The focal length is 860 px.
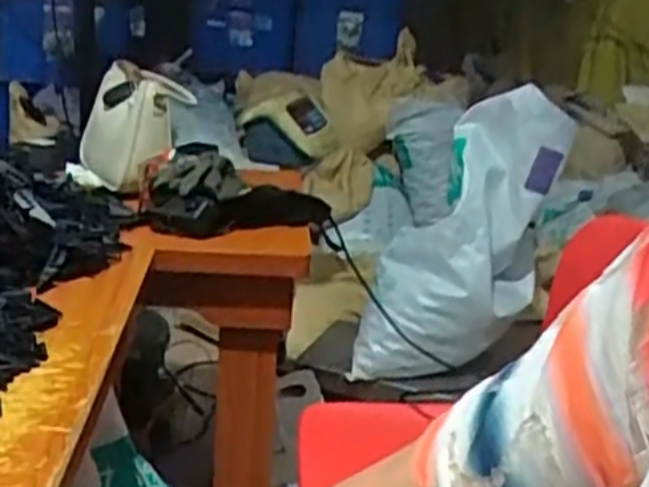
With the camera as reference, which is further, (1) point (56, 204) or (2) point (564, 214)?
(2) point (564, 214)

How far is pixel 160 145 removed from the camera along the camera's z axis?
128.4cm

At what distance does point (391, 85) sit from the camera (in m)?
2.503

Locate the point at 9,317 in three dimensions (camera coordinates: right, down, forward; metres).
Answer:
(-0.285, 0.067, 0.769)

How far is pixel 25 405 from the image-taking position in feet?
2.241

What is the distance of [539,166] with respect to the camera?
1634 mm

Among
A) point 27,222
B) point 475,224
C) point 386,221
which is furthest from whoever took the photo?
point 386,221

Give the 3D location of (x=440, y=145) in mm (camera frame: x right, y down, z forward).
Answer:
(360, -303, 2688)

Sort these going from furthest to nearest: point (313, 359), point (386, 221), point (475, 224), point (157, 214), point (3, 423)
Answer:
point (386, 221)
point (313, 359)
point (475, 224)
point (157, 214)
point (3, 423)

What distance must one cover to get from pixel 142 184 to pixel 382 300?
2.223ft

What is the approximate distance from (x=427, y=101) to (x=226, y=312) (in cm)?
167.7

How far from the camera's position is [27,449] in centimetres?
62.5

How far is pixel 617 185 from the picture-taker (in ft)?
8.988

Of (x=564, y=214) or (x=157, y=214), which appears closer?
(x=157, y=214)

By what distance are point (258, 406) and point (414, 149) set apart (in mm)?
1485

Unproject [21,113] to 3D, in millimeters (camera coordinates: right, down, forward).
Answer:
(-949, -407, 2668)

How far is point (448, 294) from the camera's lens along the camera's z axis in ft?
5.642

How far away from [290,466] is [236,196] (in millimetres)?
520

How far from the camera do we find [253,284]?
3.700 feet

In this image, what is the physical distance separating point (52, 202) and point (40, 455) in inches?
18.54

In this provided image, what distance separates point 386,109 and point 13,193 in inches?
63.65

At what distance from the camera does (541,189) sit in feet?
5.362

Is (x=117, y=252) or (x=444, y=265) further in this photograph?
(x=444, y=265)
